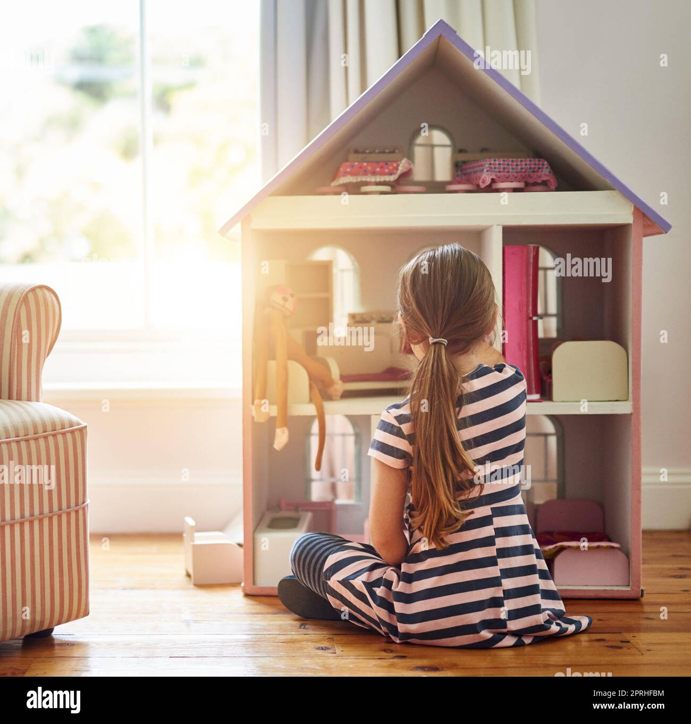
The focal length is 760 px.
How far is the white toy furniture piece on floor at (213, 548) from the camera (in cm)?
165.2
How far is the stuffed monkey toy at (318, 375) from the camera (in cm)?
154.6
